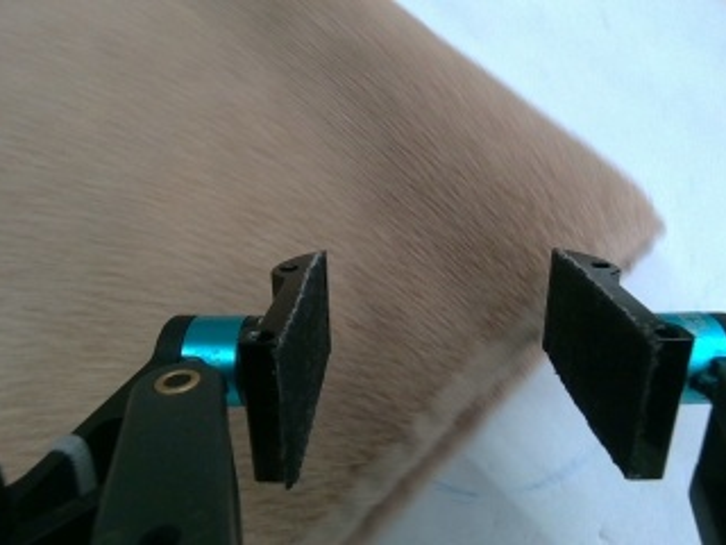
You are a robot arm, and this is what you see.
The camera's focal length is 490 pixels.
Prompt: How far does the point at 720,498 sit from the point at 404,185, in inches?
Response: 4.0

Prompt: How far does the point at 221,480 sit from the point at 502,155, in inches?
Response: 4.9

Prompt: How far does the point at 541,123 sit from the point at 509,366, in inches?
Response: 3.5

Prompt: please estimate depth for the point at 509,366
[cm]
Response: 11.1

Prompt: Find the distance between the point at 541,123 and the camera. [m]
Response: 0.159

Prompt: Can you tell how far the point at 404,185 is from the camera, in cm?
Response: 14.0

